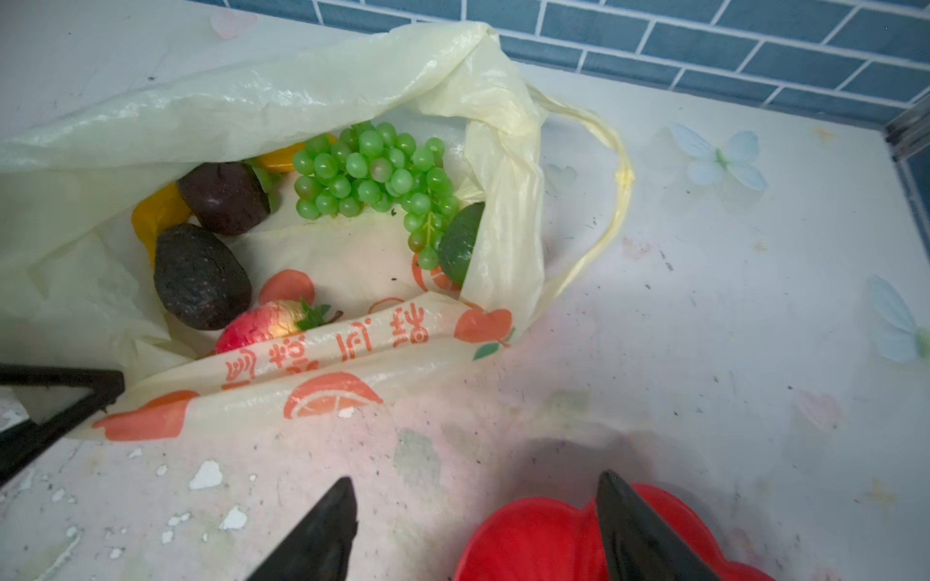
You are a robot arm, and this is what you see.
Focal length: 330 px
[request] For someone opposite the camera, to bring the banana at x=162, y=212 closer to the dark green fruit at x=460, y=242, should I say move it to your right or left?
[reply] Left.
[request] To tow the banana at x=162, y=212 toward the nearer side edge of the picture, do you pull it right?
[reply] No.
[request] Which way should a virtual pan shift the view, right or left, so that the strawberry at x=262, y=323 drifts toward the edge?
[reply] Right.
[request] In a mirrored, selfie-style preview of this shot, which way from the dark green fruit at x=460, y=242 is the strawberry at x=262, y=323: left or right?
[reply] Right.
